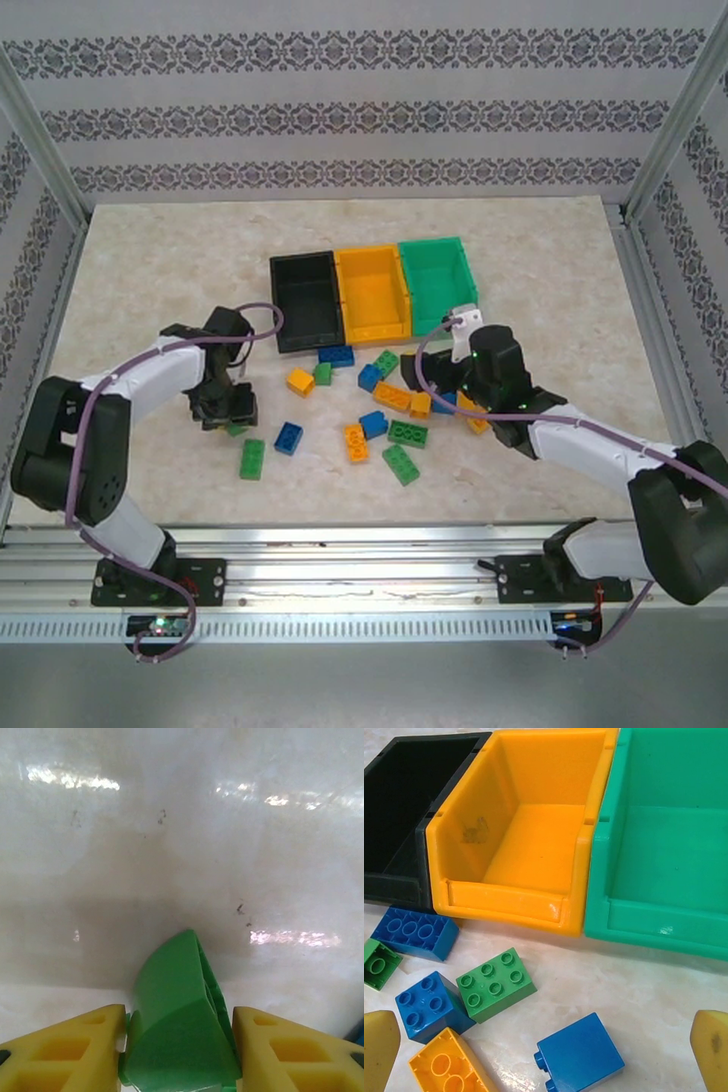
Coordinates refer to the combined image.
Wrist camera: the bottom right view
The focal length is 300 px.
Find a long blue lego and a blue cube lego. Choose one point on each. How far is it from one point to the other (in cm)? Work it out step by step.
Long blue lego: at (415, 934), depth ≈ 24.2 cm
Blue cube lego: at (579, 1055), depth ≈ 16.2 cm
Gap across the image ≈ 13.8 cm
Depth gap = 24.2 − 16.2 = 8.0 cm
Straight-line distance = √(gap across the image² + depth gap²) = √(13.8² + 8.0²) = 16.0 cm
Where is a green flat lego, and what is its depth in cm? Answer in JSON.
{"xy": [496, 983], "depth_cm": 20.5}
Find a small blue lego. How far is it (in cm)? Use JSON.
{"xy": [434, 1005], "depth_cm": 18.6}
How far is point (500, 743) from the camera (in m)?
0.279
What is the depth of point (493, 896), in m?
0.219
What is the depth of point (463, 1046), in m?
0.189
